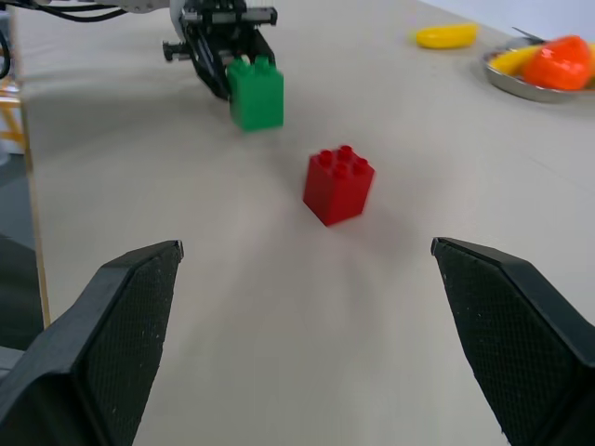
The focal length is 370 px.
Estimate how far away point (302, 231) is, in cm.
23.4
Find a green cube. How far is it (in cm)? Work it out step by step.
Position in the image: (257, 84)
Edge pixels: (254, 63), (259, 129)
Span in the image = √((259 − 254)² + (129 − 63)²) = 66 px
Real span ≈ 5.2 cm
Distance = focal length × real span ÷ span in the image = 370 × 5.2 ÷ 66 = 29.2 cm
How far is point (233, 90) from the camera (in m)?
0.286
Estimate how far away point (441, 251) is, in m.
0.099
